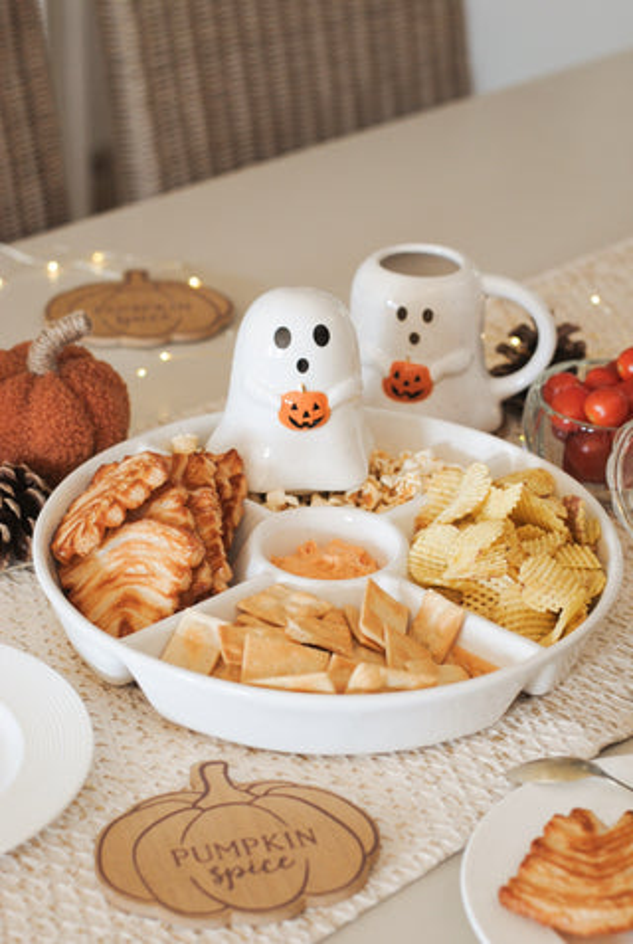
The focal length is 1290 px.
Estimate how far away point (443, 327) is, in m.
1.125
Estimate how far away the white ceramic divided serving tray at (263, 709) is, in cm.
80.3
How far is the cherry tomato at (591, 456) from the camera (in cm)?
106.3
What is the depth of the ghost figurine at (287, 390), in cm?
99.0
